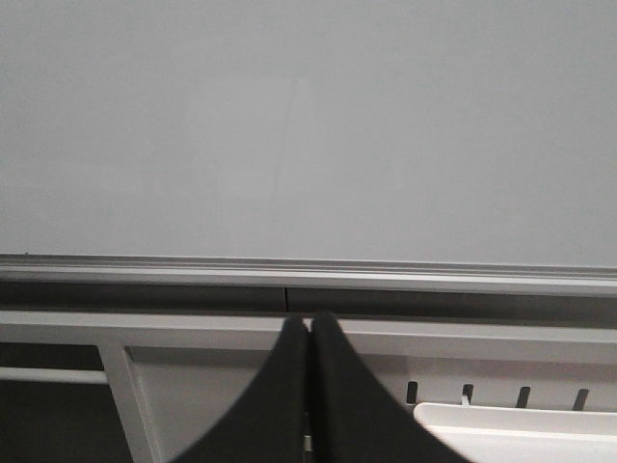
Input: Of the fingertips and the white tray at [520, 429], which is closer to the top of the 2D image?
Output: The fingertips.
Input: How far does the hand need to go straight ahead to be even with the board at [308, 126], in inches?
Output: Approx. 6.9 in.
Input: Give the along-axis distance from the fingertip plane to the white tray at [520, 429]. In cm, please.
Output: Approx. 18.3 cm.
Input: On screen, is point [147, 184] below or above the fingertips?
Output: Above.
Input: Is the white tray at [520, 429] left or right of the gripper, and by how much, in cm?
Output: 16.0 cm right.
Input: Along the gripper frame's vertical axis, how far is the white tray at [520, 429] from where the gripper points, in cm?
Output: 20.5 cm down.
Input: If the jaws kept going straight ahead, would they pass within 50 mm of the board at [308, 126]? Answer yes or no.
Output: Yes.
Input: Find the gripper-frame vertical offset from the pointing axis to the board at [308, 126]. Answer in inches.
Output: 1.0 in up.
